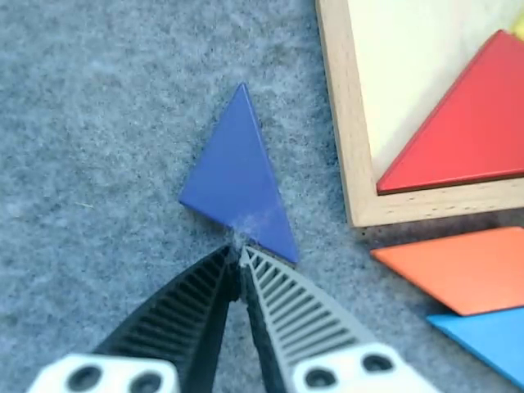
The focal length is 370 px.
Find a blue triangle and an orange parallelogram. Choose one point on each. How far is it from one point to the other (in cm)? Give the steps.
Blue triangle: pixel (230, 186), depth ≈ 12.2 cm
Orange parallelogram: pixel (472, 272), depth ≈ 11.3 cm
Difference across the image ≈ 7.9 cm
Depth difference = 12.2 - 11.3 = 0.9 cm
Distance = sqrt(difference across the image^2 + depth difference^2) = sqrt(7.9^2 + 0.9^2) = 8.0 cm
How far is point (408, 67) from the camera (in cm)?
12.7
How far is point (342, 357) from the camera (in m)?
0.074
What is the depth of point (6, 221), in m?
0.133
